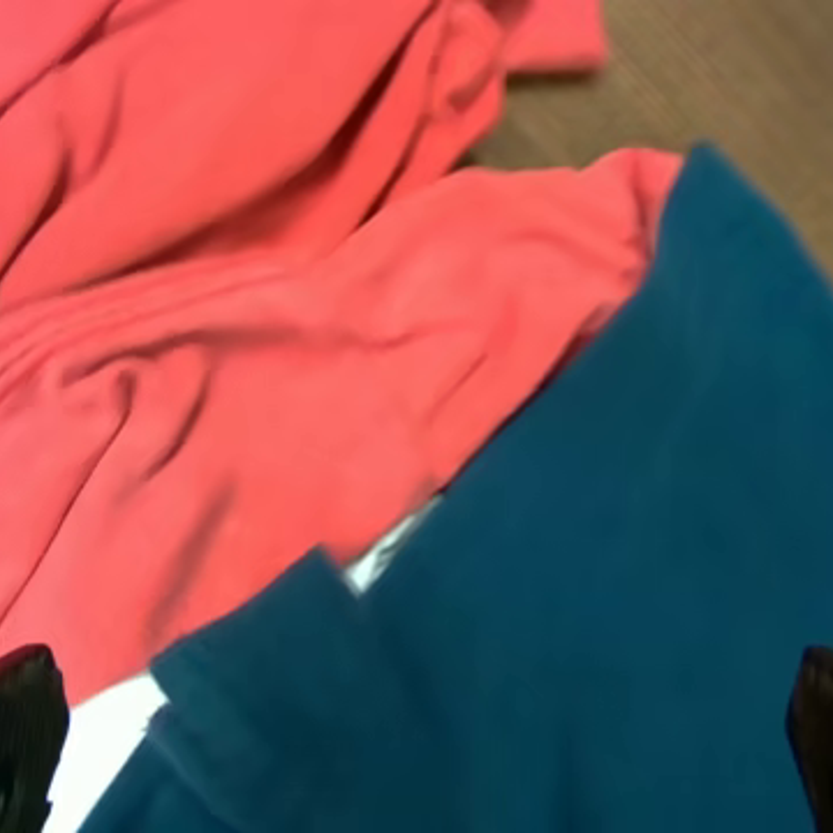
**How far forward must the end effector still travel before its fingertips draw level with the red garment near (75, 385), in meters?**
0.070

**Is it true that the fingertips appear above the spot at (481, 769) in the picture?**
yes

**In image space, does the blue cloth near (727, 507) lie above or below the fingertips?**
above

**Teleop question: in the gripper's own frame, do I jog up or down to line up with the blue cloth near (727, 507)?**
down

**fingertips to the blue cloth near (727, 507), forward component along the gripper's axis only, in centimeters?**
12.7

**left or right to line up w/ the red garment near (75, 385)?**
left

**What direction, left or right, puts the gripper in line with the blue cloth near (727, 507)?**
right

